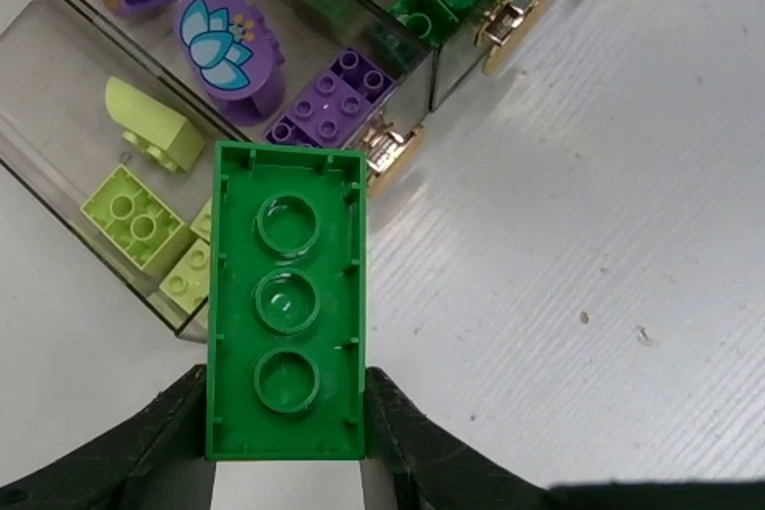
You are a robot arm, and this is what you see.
width across the green lego near [290, 234] - 1.2 inches
nearest pick (the purple lego near [232, 50], the green lego near [290, 234]) - the green lego
the green lego near [290, 234] end-to-end length - 2.4 inches
the green brick near [186, 285] camera distance - 11.8 inches
